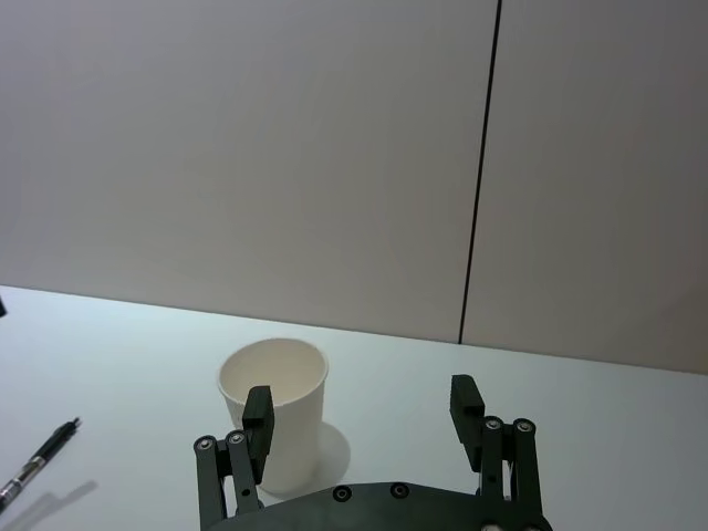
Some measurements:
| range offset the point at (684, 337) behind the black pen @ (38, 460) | 106 mm |
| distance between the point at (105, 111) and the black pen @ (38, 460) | 395 mm |
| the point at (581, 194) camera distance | 454 mm |
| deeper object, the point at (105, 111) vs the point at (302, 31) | the point at (105, 111) |
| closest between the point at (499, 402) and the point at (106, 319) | the point at (499, 402) |
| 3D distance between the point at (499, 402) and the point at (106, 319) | 539 mm |
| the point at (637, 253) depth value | 468 mm |
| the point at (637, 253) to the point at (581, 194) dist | 94 mm |
